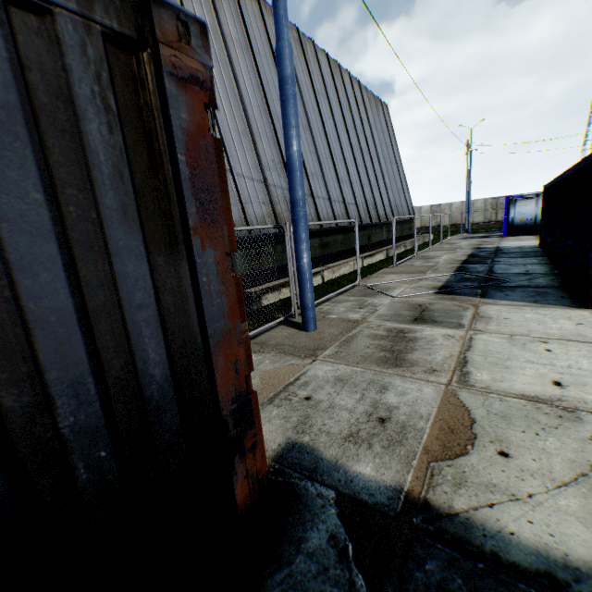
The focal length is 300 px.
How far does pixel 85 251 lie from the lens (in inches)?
43.3

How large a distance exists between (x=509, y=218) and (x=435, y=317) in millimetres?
21106

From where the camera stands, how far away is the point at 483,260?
12.7 metres

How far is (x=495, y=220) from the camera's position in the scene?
3591 cm

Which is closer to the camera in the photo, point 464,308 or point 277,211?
point 464,308

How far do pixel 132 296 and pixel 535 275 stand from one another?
11105 millimetres

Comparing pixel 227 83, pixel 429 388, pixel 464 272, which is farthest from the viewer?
pixel 464 272

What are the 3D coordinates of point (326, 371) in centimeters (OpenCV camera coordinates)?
(44, 109, 429)

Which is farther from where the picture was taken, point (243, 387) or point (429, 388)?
point (429, 388)

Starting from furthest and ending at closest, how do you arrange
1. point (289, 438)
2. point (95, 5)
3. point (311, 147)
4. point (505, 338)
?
1. point (311, 147)
2. point (505, 338)
3. point (289, 438)
4. point (95, 5)

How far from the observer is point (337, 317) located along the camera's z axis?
6.76 metres

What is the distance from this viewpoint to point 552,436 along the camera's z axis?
2.66 metres

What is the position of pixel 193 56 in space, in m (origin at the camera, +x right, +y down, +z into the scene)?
(-0.46, -1.09, 1.35)

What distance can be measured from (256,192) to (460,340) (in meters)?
7.54

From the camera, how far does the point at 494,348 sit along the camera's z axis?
4.48 meters

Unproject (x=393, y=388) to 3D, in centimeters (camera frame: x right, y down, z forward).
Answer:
(122, 115, 369)

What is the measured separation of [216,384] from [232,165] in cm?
873

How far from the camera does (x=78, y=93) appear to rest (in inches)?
41.1

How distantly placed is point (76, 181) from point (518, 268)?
1244 centimetres

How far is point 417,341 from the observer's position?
16.4ft

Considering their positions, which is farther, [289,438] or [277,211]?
[277,211]

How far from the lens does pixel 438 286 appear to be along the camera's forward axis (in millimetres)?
8797

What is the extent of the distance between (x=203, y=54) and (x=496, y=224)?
4313 cm
